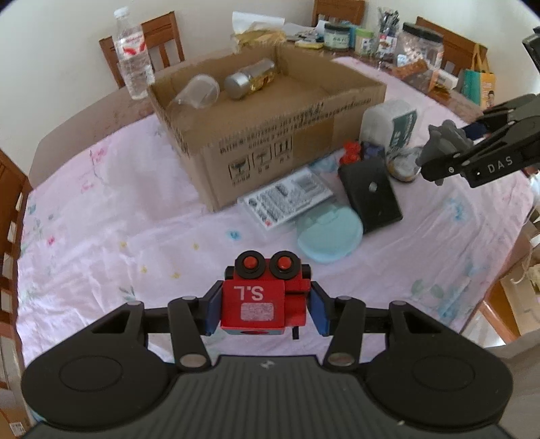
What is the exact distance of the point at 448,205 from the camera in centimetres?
23.2

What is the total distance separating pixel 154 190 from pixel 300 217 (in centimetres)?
16.8

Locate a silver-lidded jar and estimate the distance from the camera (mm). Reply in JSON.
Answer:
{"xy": [250, 79], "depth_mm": 336}

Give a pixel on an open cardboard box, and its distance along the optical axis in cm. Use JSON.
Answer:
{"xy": [270, 135], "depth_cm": 21.0}

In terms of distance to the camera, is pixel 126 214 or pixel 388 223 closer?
pixel 388 223

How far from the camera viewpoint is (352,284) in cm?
19.5

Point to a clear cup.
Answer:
(197, 96)

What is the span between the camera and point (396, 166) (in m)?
0.258

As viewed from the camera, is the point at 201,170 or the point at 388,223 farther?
the point at 388,223

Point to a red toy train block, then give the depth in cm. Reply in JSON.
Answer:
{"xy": [258, 302], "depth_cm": 13.3}

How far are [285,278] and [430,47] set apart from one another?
20.64 inches

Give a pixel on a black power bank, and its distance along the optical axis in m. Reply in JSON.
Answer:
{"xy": [371, 194], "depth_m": 0.220}

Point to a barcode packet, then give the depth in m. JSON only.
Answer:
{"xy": [289, 199], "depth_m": 0.237}

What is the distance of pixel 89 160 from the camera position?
1.058 ft

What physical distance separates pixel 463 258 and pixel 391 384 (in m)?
0.224

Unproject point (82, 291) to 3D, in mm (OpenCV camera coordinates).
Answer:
(-186, 65, 197)

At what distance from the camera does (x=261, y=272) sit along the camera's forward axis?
142 millimetres

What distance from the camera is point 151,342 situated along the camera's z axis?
0.562 ft

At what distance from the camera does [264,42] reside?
500 millimetres

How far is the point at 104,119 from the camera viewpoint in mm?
417

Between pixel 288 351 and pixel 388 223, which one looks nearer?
pixel 288 351

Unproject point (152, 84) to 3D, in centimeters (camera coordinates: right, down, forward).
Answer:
(-17.5, -21.9, 31.1)

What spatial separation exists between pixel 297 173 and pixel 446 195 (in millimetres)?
182
